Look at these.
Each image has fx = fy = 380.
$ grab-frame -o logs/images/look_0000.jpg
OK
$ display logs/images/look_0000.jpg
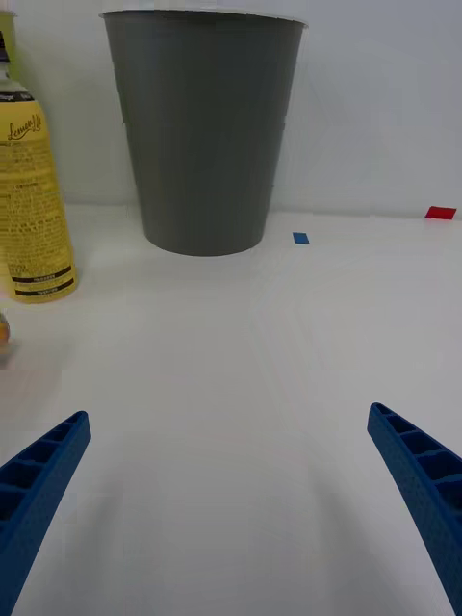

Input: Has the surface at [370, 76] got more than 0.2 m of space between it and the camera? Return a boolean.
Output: True
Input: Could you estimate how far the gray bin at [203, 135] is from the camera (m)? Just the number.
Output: 0.365
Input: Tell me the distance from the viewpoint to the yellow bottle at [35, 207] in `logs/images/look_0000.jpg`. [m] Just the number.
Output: 0.301
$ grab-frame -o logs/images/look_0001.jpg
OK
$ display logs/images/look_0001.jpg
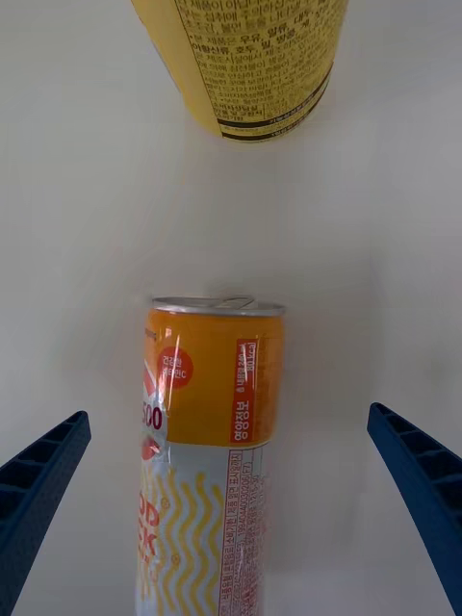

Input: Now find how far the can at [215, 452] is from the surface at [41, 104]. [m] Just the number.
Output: 0.172
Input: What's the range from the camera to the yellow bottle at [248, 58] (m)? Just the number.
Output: 0.097
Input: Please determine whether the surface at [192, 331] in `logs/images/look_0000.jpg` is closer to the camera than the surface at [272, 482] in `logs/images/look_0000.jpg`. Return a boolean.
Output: False
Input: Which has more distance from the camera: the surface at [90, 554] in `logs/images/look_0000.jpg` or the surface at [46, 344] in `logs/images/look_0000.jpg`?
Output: surface at [46, 344] in `logs/images/look_0000.jpg`
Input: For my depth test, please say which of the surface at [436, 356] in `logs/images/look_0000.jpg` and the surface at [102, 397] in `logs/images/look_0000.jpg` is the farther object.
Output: surface at [436, 356] in `logs/images/look_0000.jpg`
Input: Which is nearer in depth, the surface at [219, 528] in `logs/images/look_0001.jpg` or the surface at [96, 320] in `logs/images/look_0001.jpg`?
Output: surface at [219, 528] in `logs/images/look_0001.jpg`
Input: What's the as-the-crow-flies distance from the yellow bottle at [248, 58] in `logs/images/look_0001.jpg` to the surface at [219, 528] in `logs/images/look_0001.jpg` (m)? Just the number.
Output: 0.142
